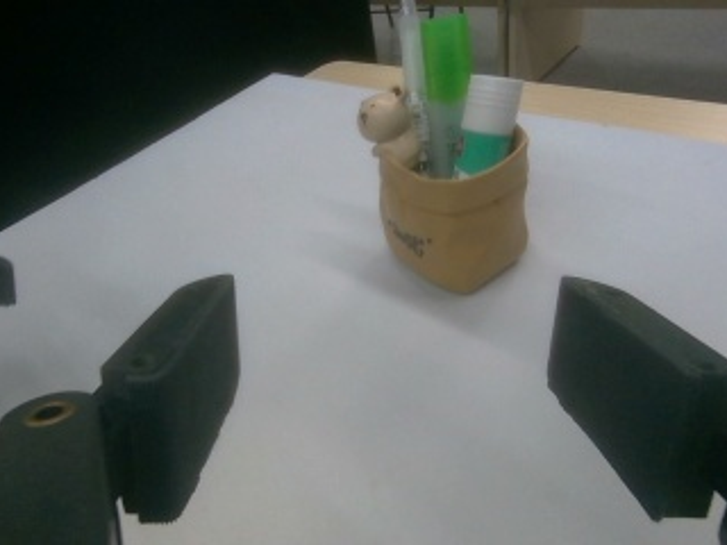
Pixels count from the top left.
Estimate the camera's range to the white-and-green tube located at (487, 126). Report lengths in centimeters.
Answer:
About 23.8 cm.
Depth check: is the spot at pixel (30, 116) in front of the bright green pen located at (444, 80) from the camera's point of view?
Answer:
Nope
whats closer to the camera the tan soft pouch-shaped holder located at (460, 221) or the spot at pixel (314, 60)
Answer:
The tan soft pouch-shaped holder located at (460, 221) is closer to the camera.
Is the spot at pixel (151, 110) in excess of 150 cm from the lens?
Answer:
Nope
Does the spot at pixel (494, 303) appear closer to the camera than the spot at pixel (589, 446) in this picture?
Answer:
Nope
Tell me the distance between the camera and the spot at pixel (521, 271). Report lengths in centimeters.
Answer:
Its depth is about 28.3 cm.
